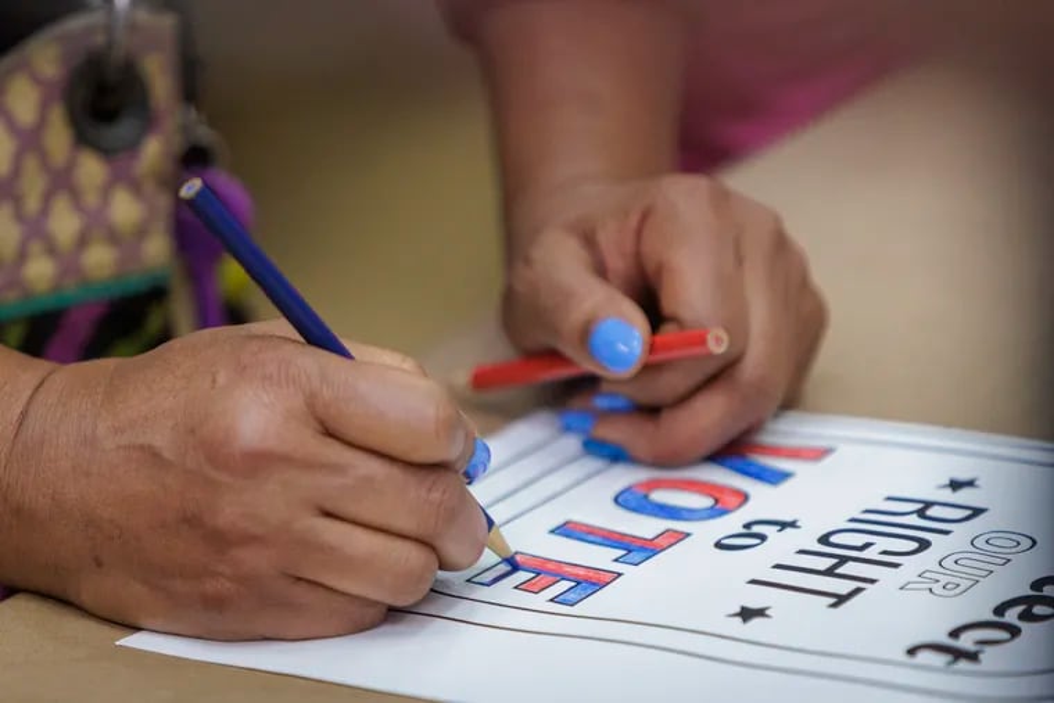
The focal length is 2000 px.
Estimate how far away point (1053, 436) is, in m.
0.590
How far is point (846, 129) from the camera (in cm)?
84.6
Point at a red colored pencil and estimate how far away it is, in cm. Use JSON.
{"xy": [572, 370], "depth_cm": 61.6}
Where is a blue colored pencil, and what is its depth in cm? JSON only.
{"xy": [284, 294], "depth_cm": 48.9}
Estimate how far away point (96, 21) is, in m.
0.621
